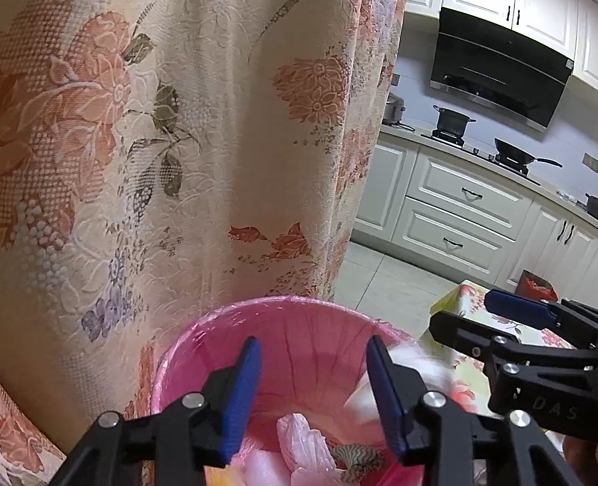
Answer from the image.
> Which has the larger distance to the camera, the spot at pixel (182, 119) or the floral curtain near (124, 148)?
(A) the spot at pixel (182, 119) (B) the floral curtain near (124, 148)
A
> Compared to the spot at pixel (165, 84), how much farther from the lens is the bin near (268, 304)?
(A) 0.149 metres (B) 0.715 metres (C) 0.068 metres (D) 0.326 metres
A
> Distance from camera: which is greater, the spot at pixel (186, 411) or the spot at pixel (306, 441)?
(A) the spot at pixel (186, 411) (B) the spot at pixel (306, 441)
B
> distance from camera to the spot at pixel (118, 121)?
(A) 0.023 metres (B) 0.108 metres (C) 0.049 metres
B
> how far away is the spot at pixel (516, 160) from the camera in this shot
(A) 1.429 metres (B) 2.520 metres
A
